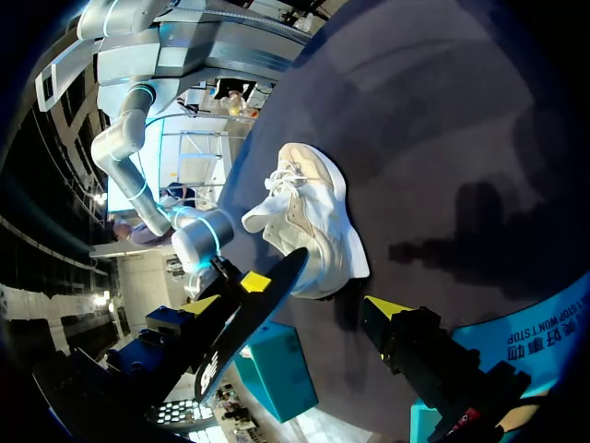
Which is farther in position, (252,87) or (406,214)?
(252,87)

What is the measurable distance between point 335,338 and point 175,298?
7.23 m

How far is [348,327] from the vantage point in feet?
1.07

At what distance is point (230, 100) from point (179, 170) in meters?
1.74

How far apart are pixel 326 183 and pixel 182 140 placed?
12.125ft

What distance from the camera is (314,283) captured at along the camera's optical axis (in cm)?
24.9

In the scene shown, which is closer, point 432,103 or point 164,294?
point 432,103

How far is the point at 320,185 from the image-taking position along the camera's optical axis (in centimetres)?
29.5

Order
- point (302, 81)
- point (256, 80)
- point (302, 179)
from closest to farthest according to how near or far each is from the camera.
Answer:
1. point (302, 179)
2. point (302, 81)
3. point (256, 80)

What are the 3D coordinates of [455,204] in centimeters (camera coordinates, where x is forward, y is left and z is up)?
(17.0, -19.2, 2.6)

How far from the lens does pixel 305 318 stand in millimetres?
439

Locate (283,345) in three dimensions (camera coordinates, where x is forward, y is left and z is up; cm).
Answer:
(44.9, 2.6, -31.7)

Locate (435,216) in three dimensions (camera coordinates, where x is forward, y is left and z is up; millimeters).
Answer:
(195, -177, 12)

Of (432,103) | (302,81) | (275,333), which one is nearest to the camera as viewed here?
(432,103)

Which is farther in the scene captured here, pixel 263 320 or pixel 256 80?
pixel 256 80

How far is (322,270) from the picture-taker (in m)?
0.25

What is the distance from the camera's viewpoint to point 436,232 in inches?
7.69

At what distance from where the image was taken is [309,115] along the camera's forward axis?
36.7 centimetres

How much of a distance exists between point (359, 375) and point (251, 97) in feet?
8.23

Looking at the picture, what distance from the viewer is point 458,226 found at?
0.17 metres

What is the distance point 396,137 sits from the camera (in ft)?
0.74

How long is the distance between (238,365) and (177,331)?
0.83 m

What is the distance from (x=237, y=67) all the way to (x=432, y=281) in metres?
0.95
